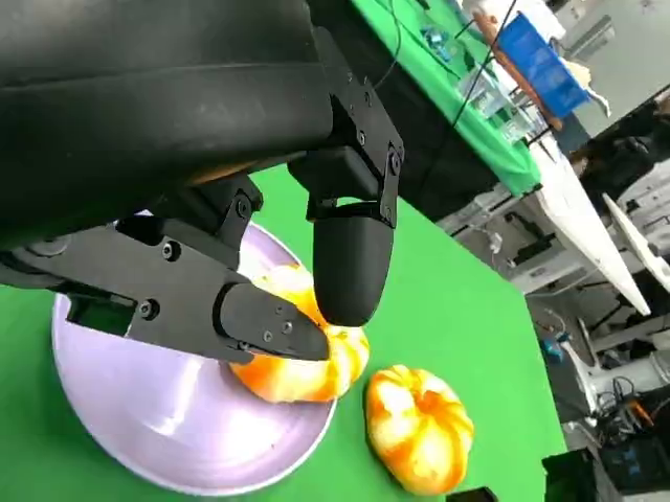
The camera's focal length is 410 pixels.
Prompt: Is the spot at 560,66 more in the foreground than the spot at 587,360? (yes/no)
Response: yes

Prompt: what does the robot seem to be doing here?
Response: moving bread with a gripper

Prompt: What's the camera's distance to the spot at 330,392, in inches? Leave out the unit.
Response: 10.8

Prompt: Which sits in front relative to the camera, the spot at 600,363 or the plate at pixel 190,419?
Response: plate at pixel 190,419

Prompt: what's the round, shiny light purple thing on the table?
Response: it's a shallow bowl or plate.

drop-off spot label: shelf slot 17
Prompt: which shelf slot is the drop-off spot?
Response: slot 17

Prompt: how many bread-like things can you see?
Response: there are two.

